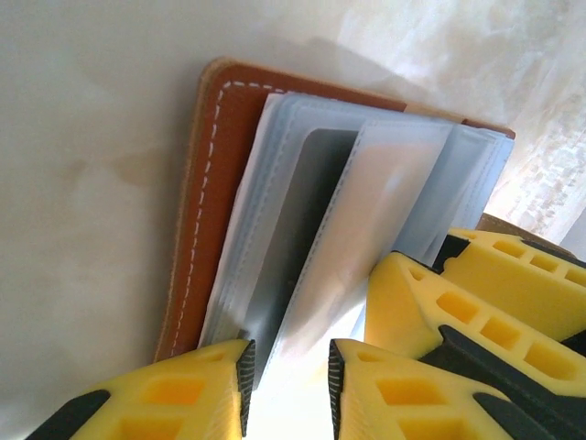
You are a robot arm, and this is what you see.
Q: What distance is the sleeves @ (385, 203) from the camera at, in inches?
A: It's about 4.1 inches away.
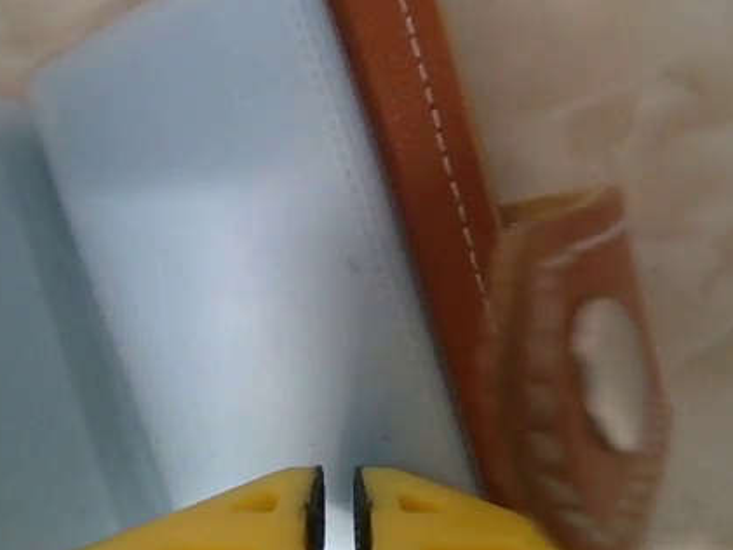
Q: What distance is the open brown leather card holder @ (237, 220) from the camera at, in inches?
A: It's about 3.8 inches away.
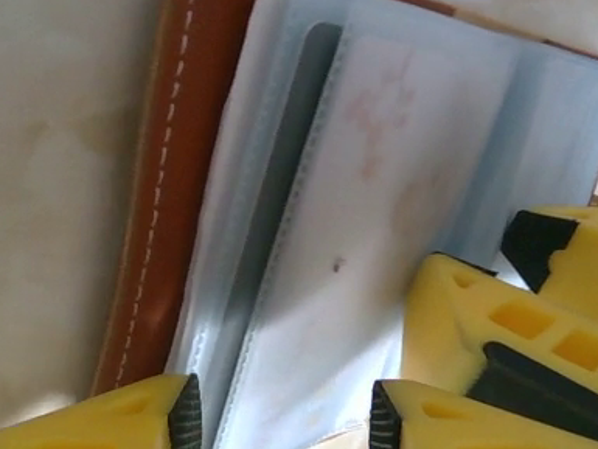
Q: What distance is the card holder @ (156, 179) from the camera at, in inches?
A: It's about 3.4 inches away.
